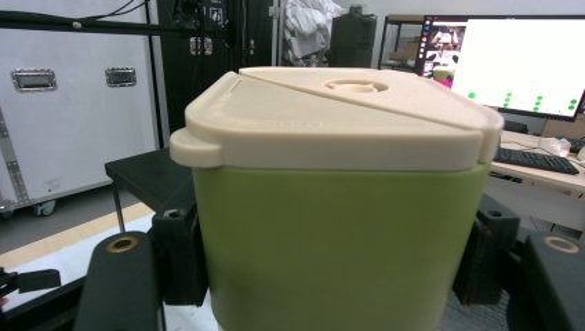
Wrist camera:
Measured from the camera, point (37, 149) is 60.1 inches away.
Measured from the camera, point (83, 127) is 64.5 inches away.
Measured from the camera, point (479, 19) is 46.1 inches away.
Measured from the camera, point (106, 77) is 64.8 inches away.
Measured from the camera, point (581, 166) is 43.1 inches away.
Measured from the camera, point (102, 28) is 37.9 inches away.
